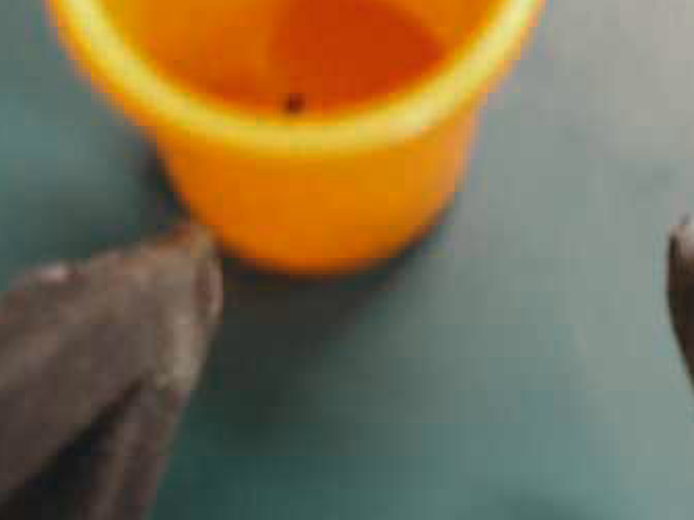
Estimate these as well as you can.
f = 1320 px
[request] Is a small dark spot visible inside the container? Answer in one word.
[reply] Yes
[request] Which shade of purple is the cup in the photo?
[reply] The cup isn't purple; it's yellow-orange.
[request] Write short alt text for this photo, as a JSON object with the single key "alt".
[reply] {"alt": "A yellow-orange cup on a grey-green surface, with dark gripper fingertips at the edges"}
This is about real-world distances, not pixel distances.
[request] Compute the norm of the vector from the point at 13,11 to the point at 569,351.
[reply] 11.3 cm
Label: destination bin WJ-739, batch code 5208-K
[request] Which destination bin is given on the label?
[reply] The destination bin is WJ-739.
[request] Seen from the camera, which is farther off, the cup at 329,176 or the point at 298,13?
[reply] the point at 298,13
